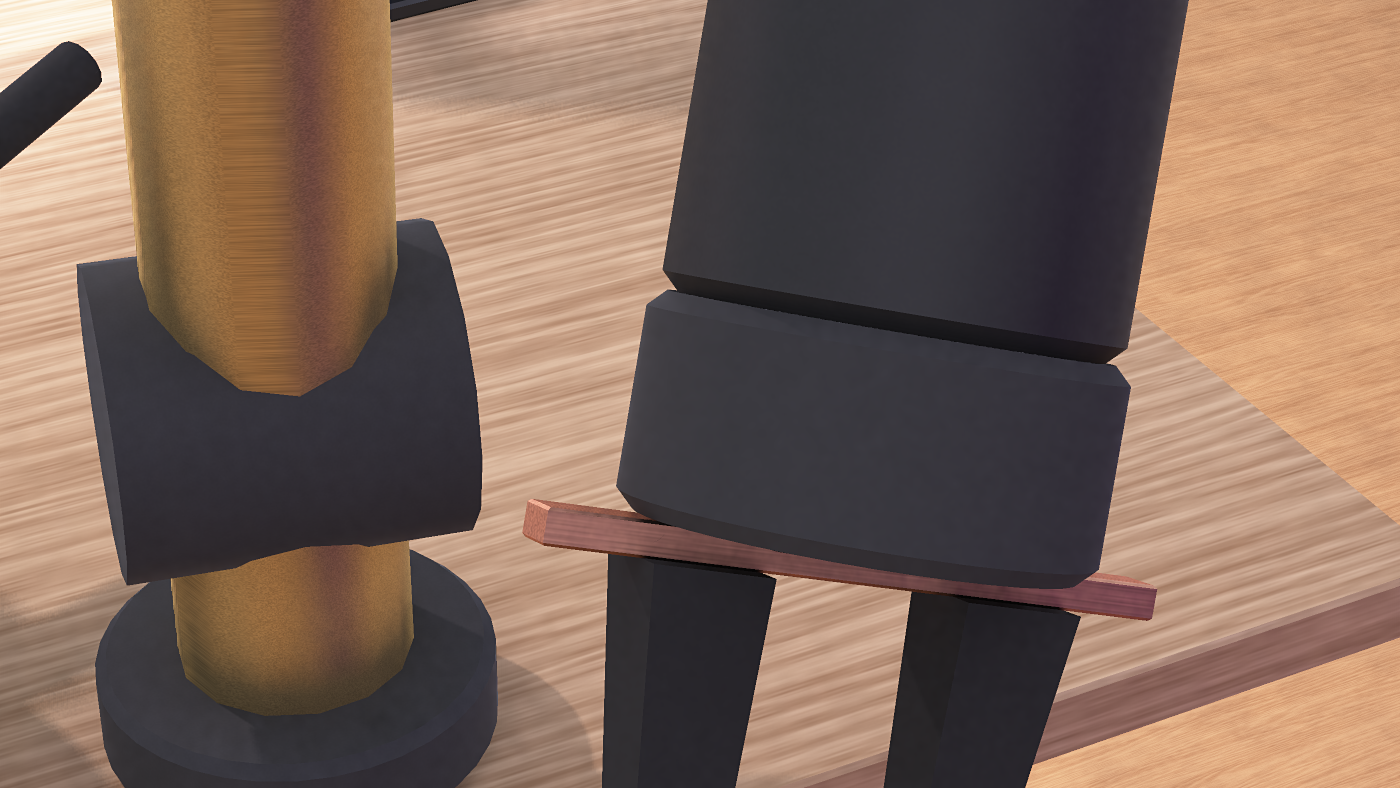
### Which would the camera see as farther away: the surface at 1393,586 or the surface at 785,393? Answer in a sentence.
It's the surface at 1393,586.

### Which would the camera see as farther away: the surface at 203,261 or the surface at 518,265? Answer in a sentence.
It's the surface at 518,265.

### Which would the camera see as farther away: the surface at 124,74 or the surface at 855,762? Answer in a sentence.
It's the surface at 855,762.

### Depth estimate for the surface at 381,380, please. A rough figure will do. Tell me briefly.
91 centimetres, roughly.

### If I drew a straight line from the surface at 381,380 to the surface at 1393,586, how long would it be? A rough figure will do. Answer in a sentence.
It's about 41 centimetres.

### need distance the surface at 855,762 to the surface at 203,261
A rough figure will do. Tell me briefly.
29 centimetres or so.

